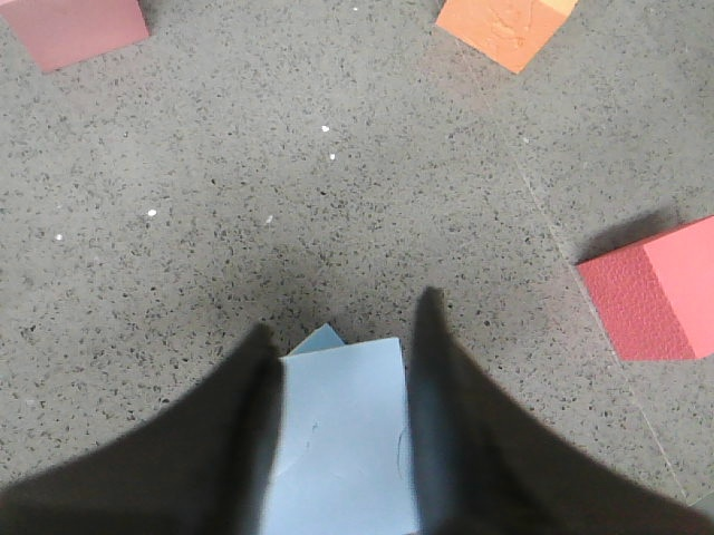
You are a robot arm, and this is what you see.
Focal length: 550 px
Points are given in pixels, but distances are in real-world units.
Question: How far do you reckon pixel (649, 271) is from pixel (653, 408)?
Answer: Roughly 0.097 m

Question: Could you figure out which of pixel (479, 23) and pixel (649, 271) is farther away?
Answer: Pixel (479, 23)

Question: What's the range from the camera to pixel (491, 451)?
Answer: Roughly 0.075 m

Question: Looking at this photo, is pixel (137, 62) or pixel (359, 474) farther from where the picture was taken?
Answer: Pixel (137, 62)

